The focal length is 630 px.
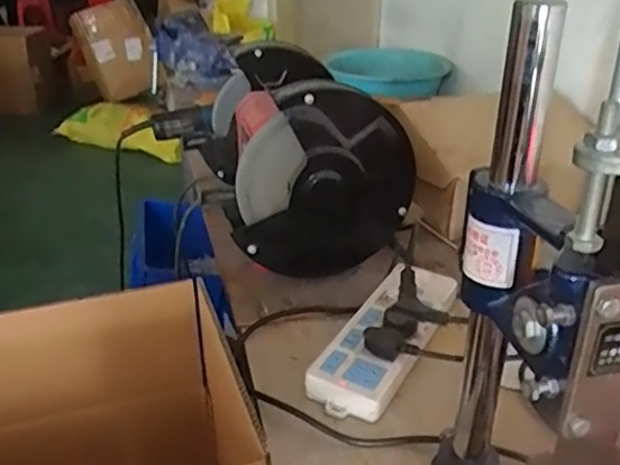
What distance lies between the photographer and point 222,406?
0.845 meters

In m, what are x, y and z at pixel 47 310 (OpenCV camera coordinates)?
(-0.293, 0.087, 0.706)

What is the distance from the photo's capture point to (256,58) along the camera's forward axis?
92.6 centimetres

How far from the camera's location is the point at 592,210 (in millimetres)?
269

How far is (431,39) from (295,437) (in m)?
1.663

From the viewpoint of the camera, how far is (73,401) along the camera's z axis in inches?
30.58

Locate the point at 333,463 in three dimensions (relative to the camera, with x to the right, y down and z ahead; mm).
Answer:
(20, 197, 540)

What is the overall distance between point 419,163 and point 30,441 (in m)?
0.633

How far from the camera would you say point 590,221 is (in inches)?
10.67

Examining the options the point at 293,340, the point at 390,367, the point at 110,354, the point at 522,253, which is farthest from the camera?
the point at 110,354

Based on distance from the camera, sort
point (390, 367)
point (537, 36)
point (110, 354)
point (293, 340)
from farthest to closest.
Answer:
point (110, 354)
point (293, 340)
point (390, 367)
point (537, 36)

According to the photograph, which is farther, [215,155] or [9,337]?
[215,155]

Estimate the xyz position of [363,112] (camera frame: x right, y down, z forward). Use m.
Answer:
(0.060, -0.135, 0.716)

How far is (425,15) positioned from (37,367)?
5.317 ft

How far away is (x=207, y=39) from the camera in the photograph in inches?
71.49

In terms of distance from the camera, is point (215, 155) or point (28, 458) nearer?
point (28, 458)

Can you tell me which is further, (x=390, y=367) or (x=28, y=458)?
(x=28, y=458)

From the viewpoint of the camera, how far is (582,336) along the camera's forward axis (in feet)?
0.931

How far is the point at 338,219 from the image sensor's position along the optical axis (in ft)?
2.471

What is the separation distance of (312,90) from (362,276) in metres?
0.243

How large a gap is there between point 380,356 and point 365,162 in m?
0.228

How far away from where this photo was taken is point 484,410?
0.466 m

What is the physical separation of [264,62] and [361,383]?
534mm
